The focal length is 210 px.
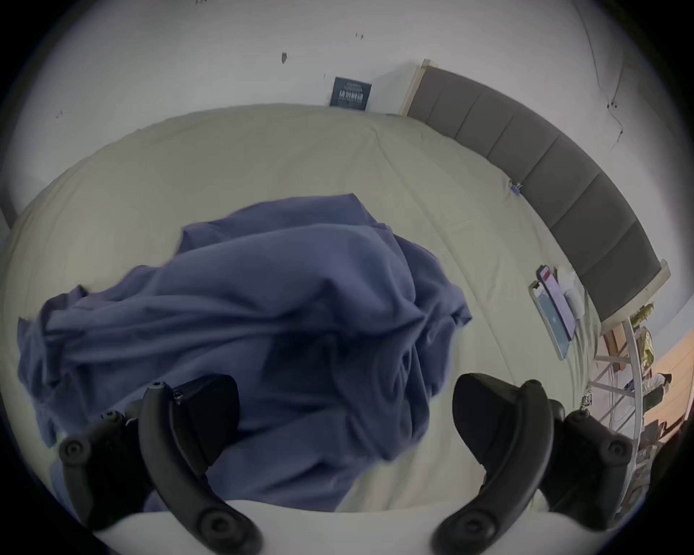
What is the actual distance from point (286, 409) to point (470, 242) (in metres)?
0.300

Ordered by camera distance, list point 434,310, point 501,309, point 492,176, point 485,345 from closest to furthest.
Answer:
1. point 434,310
2. point 485,345
3. point 501,309
4. point 492,176

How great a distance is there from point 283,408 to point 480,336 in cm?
19.7

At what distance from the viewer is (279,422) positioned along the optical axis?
95mm

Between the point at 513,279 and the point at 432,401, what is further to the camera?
the point at 513,279

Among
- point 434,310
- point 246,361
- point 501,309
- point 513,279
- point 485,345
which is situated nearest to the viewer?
point 246,361

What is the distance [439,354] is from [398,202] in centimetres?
20.4

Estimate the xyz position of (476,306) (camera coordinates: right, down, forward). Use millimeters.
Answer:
(148, 32, 204)

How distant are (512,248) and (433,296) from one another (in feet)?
1.001

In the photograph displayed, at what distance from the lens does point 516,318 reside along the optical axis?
21.4 centimetres

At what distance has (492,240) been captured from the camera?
290mm

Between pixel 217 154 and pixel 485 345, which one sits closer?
pixel 485 345

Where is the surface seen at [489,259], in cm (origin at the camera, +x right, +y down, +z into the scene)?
(21.1, -2.7, 25.7)

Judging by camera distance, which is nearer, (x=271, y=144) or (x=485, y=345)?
(x=485, y=345)

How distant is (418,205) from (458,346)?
0.198 m

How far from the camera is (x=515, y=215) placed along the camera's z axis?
0.381 m

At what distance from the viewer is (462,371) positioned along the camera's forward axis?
0.158 meters

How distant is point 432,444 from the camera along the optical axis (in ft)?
0.386

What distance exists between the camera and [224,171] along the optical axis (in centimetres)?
22.0

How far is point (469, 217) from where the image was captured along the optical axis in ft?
0.995

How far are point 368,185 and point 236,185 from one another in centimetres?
17.4

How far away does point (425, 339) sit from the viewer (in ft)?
0.427

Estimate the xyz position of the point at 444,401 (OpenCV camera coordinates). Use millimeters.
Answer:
(82, 104, 139)
